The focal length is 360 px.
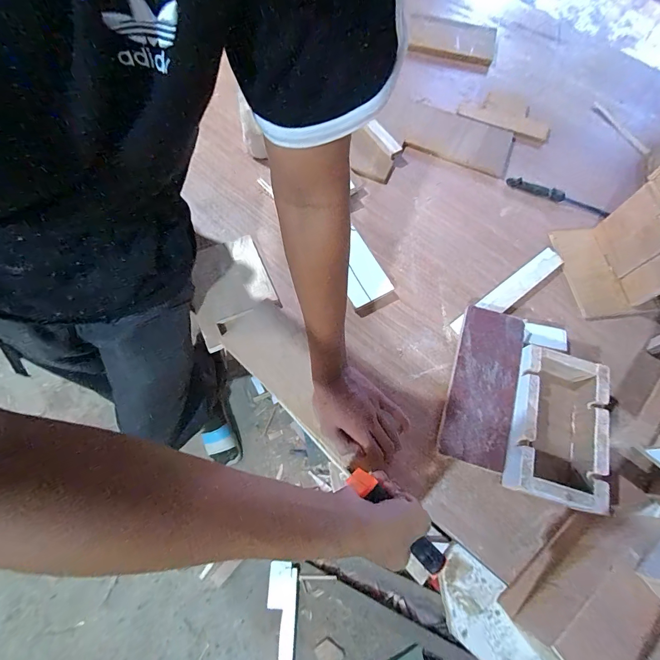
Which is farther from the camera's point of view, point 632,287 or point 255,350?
point 632,287

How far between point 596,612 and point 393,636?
884 mm

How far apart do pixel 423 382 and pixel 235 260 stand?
0.37 m

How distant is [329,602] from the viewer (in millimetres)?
1046

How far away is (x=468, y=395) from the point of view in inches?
20.78

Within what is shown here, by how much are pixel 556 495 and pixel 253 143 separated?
0.75 m

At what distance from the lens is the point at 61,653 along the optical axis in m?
0.95

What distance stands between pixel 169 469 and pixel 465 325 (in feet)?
1.54

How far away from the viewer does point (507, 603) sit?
0.45 meters

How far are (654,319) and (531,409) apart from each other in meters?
0.33

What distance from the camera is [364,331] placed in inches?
22.83

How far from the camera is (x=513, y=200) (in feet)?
2.28

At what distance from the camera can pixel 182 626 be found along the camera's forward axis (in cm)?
99.6

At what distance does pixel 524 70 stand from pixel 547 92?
8.5 centimetres

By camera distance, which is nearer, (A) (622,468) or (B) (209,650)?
(A) (622,468)

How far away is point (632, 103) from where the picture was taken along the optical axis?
2.695 ft

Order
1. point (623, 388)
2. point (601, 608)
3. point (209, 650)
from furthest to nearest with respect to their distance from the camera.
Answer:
point (209, 650), point (623, 388), point (601, 608)

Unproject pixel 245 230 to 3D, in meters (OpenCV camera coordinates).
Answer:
(-0.154, -0.181, 0.646)

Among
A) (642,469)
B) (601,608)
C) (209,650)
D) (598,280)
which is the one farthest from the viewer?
(209,650)

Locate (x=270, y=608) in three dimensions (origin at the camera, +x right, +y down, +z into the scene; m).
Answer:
(-0.169, 0.792, 1.012)

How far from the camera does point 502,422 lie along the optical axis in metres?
0.51

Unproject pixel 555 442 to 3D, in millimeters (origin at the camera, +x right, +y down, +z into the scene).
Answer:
(335, 167, 527)

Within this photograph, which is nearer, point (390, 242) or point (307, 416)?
point (307, 416)
